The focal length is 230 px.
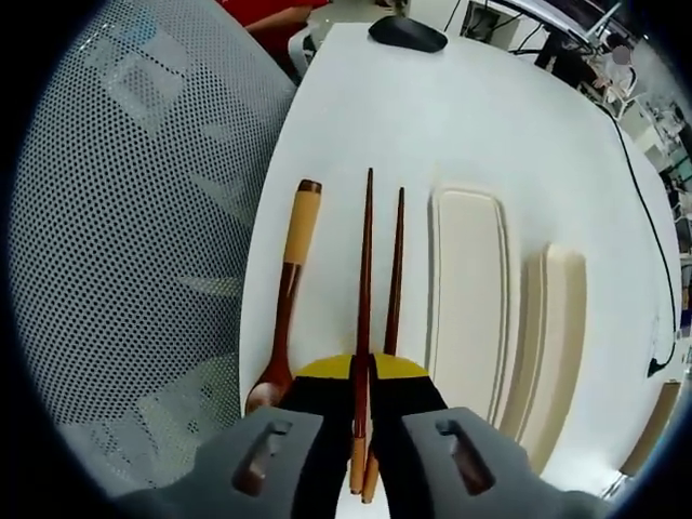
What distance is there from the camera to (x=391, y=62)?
7.27 inches

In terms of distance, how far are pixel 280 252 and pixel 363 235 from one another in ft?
0.176

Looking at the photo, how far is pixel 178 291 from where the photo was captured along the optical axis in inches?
4.43

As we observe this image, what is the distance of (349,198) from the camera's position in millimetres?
147

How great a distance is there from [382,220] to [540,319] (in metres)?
0.127

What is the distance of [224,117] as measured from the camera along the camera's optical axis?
127 mm

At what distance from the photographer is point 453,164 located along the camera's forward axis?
0.496 feet

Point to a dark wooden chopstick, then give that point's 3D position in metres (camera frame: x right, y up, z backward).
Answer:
(364, 282), at (0.005, -0.017, -0.133)

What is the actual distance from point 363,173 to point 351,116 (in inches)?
2.36

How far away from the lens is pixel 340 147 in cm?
15.6

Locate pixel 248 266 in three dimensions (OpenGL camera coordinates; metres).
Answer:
(-0.072, -0.008, -0.139)

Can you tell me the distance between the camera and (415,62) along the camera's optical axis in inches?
7.29

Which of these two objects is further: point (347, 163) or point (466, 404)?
point (347, 163)

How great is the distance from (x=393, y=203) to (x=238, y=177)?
0.117 m

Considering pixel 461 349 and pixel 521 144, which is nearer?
pixel 461 349

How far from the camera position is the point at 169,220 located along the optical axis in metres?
0.104

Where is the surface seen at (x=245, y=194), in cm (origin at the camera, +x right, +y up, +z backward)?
(-8.7, 4.7, -16.1)
